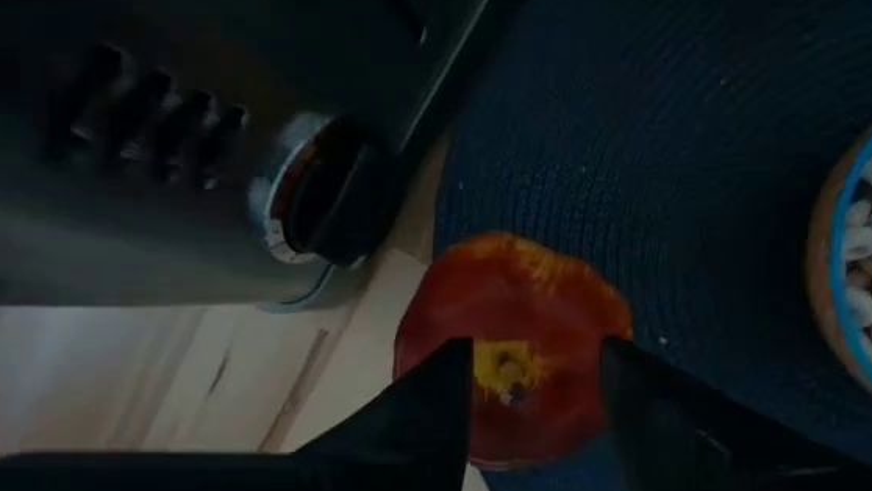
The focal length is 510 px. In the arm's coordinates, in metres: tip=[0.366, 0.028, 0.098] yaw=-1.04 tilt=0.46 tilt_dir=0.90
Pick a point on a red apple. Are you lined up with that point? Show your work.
Red apple: at (511, 365)
Where the gripper would land: (548, 360)
Error right in the picture ≈ -0.008 m
Error up in the picture ≈ -0.002 m
Picture right, in the arm's axes = (cos(yaw), sin(yaw)) = (cos(-1.04), sin(-1.04)) = (0.506, -0.862)
Picture up, in the arm's axes = (-sin(yaw), cos(yaw)) = (0.862, 0.506)
Move = error right * picture right + error up * picture up = -0.008 * (0.506, -0.862) + (-0.002) * (0.862, 0.506) = (-0.006, 0.006) m
New position = tip + move = (0.366, 0.028) + (-0.006, 0.006) = (0.360, 0.034) m
Distance to move = sqrt((-0.006)^2 + 0.006^2) = 0.008 m
Lined up (within 0.02 m)? 0.008 < 0.02, so yes
